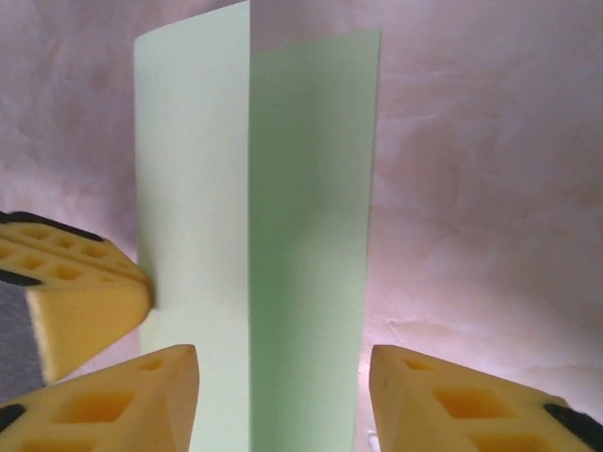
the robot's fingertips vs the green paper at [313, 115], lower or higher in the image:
lower
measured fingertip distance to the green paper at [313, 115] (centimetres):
8.9
